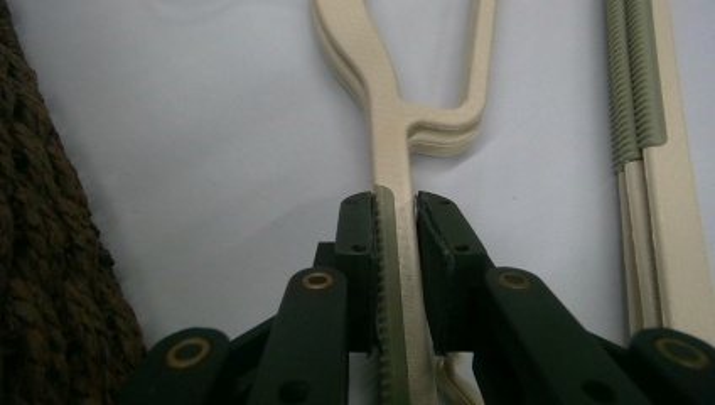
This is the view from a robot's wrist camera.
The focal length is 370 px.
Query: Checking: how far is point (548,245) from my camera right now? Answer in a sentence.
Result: The camera sees point (548,245) at a depth of 10.8 cm.
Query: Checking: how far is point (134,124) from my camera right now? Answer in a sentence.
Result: The camera sees point (134,124) at a depth of 13.3 cm.
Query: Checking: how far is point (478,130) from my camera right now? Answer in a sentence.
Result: The camera sees point (478,130) at a depth of 12.1 cm.
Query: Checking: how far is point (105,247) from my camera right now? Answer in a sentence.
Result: The camera sees point (105,247) at a depth of 11.7 cm.
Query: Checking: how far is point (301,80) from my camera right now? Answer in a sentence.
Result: The camera sees point (301,80) at a depth of 13.5 cm.
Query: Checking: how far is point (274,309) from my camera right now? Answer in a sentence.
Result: The camera sees point (274,309) at a depth of 10.7 cm.
